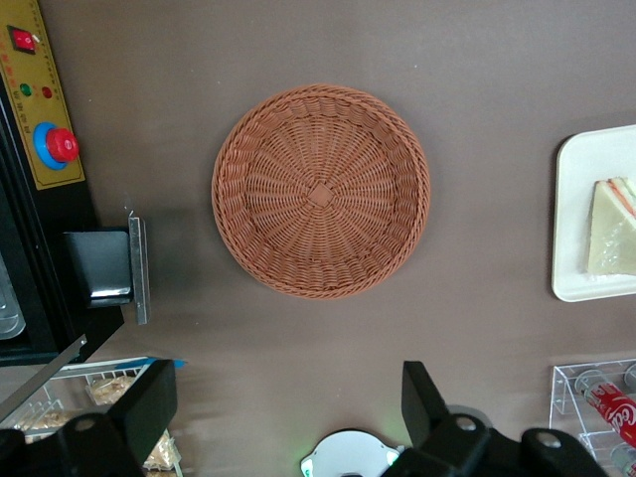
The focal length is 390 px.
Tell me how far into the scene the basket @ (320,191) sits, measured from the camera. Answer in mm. 554 mm.
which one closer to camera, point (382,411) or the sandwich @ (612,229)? The sandwich @ (612,229).
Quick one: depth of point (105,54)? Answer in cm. 51.4 cm.
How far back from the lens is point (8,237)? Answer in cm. 43.2 cm.
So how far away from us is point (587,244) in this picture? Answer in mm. 594 mm.
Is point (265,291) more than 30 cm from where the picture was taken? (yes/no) Yes.
